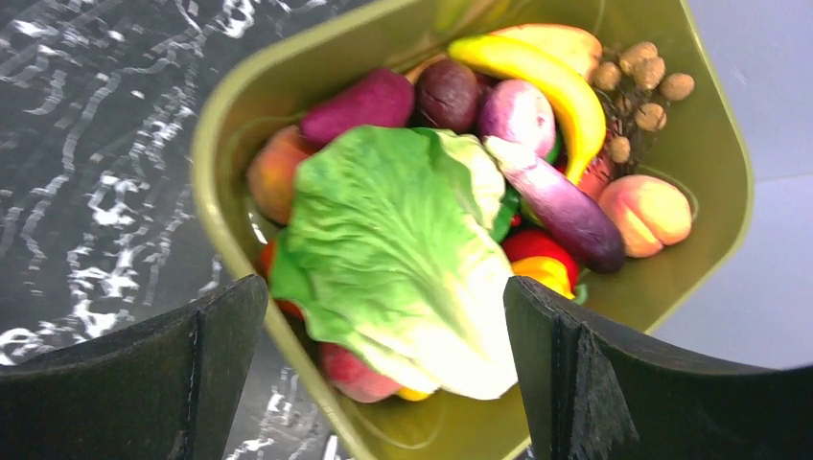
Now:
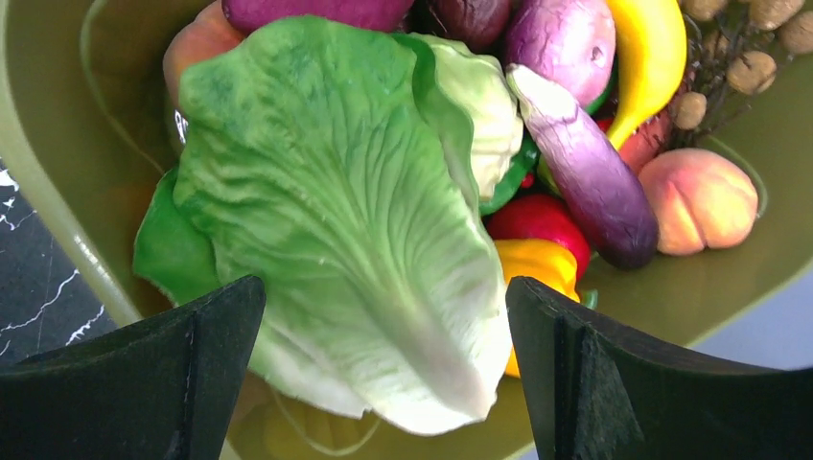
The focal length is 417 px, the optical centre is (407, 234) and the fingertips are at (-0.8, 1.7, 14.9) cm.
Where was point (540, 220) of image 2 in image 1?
[532, 246]
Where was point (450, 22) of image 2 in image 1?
[438, 118]
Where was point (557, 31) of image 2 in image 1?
[511, 112]
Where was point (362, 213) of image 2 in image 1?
[415, 233]
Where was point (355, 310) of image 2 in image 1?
[418, 299]
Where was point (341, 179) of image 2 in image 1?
[399, 214]
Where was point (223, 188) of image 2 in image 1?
[325, 232]
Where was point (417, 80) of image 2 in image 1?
[431, 153]
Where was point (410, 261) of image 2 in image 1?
[449, 259]
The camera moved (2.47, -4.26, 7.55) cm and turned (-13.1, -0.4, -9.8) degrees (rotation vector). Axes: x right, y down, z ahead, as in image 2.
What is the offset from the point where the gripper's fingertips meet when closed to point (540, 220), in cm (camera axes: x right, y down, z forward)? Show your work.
In image 1: (532, 246)
Lens distortion: small
Corrected for the turn = (532, 246) rotated by (13.1, 0.4, 9.8) degrees = (541, 172)
Disparity in y = 172 - 220 = -48 px
Pixels from centre = 172 - 234 = -62 px
Depth = (focal length * move down - pixels from centre * move ahead) / disparity = (417 * (-4.26) - (-62) * 7.55) / (-48) = (-1776.42 - (-468.1)) / (-48) = -1308.32 / (-48) = 27.3 cm
Right of the camera = (x - centre x) * depth / focal length = (540 - 407) * 27.3 / 417 = 8.7 cm
Down from the camera = (y - centre y) * depth / focal length = (220 - 234) * 27.3 / 417 = -0.9 cm
From the fingertips = (right, down, depth) - fingertips = (8.7, -0.9, 27.3) - (-0.8, 1.7, 14.9) = (9.5, -2.6, 12.4) cm
Would the fingertips close on that exact spot? no
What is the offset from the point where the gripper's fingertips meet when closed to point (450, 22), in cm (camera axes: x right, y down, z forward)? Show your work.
In image 1: (438, 118)
Lens distortion: small
Corrected for the turn = (438, 118) rotated by (13.1, 0.4, 9.8) degrees = (474, 15)
Disparity in x = 474 - 450 = 24 px
Pixels from centre = 474 - 407 = 67 px
Depth = (focal length * move right - pixels from centre * move ahead) / disparity = (417 * 2.47 - 67 * 7.55) / 24 = (1029.99 - 505.85) / 24 = 524.14 / 24 = 21.8 cm
Right of the camera = (x - centre x) * depth / focal length = (450 - 407) * 21.8 / 417 = 2.2 cm
Down from the camera = (y - centre y) * depth / focal length = (22 - 234) * 21.8 / 417 = -11.1 cm
From the fingertips = (right, down, depth) - fingertips = (2.2, -11.1, 21.8) - (-0.8, 1.7, 14.9) = (3.0, -12.8, 6.9) cm
Would the fingertips close on that exact spot? no
